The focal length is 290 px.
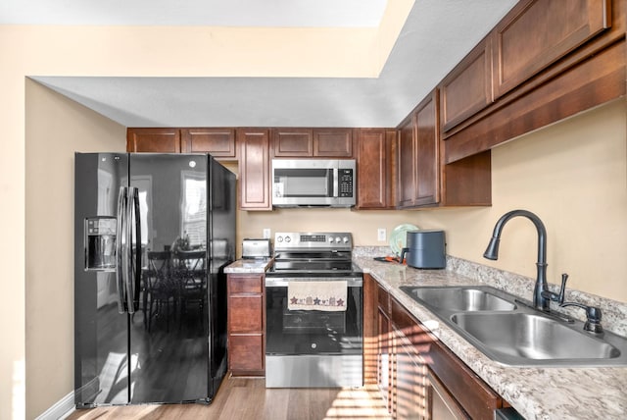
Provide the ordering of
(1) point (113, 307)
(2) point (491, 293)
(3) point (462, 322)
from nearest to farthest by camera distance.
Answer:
(3) point (462, 322), (2) point (491, 293), (1) point (113, 307)

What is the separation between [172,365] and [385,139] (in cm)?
244

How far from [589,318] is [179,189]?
2.15 meters

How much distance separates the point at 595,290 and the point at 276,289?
179 cm

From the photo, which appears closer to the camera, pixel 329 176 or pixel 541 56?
pixel 541 56

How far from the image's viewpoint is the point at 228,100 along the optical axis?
2061mm

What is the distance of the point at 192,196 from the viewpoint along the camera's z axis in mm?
1995

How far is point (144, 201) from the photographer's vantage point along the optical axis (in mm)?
1940

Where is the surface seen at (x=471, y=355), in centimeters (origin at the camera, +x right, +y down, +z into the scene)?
(46, 42, 85)

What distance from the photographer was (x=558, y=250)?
127 cm

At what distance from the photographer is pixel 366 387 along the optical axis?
224 cm

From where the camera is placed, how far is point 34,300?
5.76 ft

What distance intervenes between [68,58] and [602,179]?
2.70 meters

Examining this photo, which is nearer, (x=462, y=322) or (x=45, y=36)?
(x=462, y=322)

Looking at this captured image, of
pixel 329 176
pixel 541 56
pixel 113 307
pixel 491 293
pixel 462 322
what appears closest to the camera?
pixel 541 56

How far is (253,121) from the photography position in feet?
8.19

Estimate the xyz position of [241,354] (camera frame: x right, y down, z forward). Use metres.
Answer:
(-0.57, 1.14, 2.32)

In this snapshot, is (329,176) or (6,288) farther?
(329,176)

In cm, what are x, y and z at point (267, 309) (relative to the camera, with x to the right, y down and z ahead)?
(-35, 76, 225)

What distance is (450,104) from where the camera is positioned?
1.64 m

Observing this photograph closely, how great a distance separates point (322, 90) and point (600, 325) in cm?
174

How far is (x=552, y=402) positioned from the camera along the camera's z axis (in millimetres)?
623

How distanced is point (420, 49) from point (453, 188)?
81 centimetres
